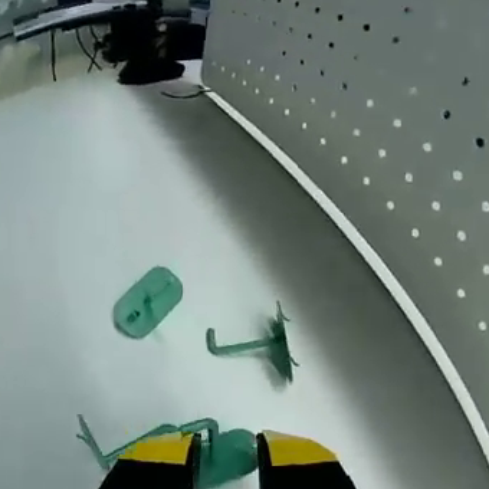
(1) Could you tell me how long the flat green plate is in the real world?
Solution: ~1.8 inches
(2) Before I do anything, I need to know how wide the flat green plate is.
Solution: ~1.0 inches
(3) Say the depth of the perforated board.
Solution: ~4.5 inches
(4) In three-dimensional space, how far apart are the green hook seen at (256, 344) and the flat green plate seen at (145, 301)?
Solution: ~2.6 inches
